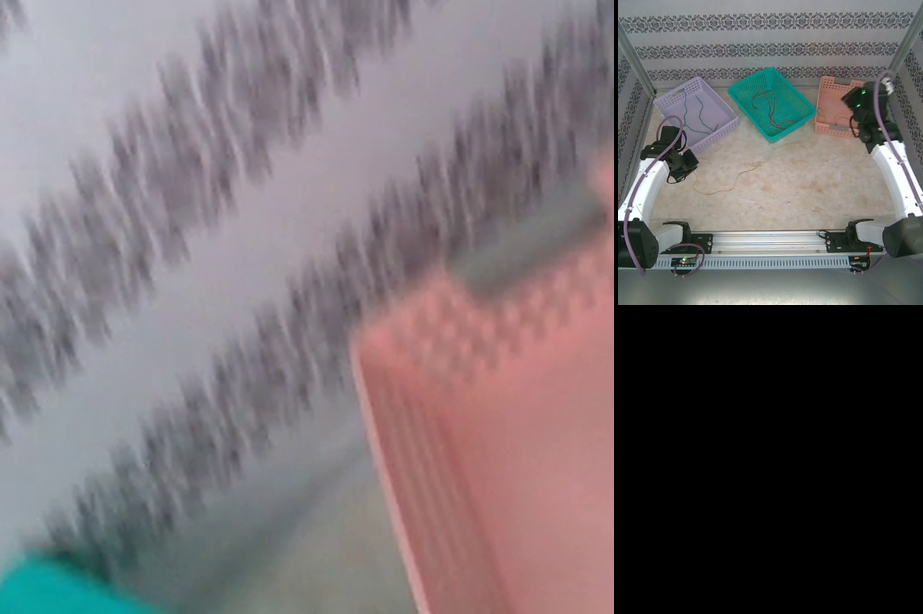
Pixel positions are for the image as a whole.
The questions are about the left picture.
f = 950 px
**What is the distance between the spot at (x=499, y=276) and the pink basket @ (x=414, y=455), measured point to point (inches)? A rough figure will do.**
4 inches

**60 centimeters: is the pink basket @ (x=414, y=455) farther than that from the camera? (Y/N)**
N

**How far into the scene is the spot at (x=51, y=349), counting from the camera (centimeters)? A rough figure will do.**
50 centimeters

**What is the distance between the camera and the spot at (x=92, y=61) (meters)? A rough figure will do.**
0.43 meters

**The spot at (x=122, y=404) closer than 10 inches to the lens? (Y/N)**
N

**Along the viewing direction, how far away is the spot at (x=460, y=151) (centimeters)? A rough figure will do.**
52 centimeters

